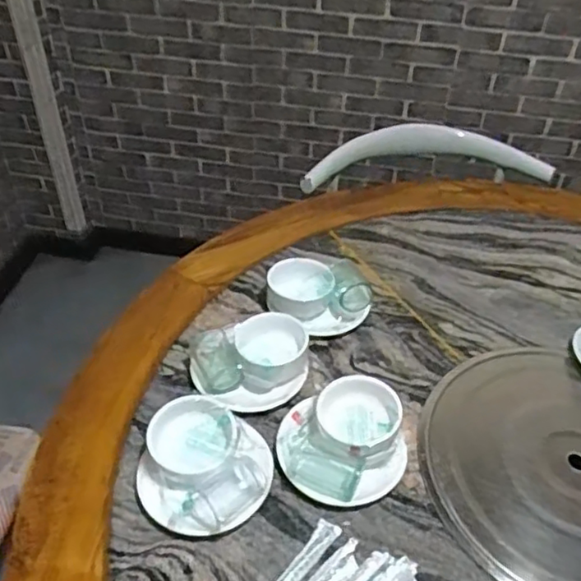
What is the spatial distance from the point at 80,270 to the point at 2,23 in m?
0.775

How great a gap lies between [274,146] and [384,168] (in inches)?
12.58

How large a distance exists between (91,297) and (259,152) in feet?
2.423

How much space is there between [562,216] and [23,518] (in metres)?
0.977

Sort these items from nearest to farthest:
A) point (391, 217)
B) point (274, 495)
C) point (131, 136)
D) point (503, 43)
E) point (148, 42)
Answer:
point (274, 495), point (391, 217), point (503, 43), point (148, 42), point (131, 136)

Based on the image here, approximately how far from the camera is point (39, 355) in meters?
1.849

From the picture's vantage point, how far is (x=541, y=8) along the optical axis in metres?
1.448

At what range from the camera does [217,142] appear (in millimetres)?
1827

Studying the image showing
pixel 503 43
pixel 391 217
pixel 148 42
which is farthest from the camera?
pixel 148 42

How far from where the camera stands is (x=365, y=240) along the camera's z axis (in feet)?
3.475

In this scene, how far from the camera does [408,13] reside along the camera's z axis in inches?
58.87

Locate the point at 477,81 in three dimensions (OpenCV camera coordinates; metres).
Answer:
(0.478, -0.534, 1.580)

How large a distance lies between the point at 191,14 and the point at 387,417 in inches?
51.12

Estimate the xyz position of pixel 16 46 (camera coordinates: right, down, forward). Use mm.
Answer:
(-717, -637, 1630)

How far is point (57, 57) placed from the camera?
1740mm

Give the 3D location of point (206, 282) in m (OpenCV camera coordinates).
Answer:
(-0.133, -0.013, 0.986)

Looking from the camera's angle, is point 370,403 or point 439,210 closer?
point 370,403

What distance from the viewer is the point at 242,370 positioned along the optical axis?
78.7cm

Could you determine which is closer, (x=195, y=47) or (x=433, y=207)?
(x=433, y=207)

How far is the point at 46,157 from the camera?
186.9 centimetres

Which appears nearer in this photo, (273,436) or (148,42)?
(273,436)

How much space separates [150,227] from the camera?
6.741ft

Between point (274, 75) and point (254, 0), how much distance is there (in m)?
0.187
